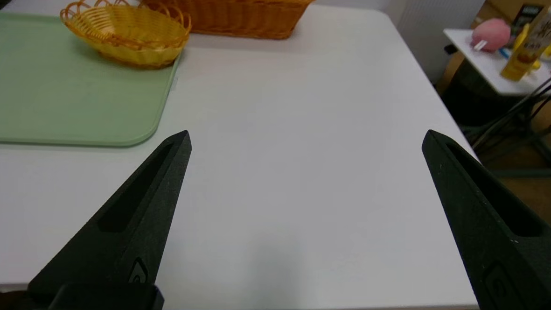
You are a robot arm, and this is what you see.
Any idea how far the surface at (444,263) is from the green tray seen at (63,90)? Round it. A string stretched from the surface at (444,263) to the green tray seen at (63,90) would measure 48 cm.
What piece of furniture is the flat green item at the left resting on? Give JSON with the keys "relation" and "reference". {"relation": "on", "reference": "white table"}
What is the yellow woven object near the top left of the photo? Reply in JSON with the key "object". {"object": "basket"}
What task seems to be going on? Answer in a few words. Unclear; gripper open over an empty table area
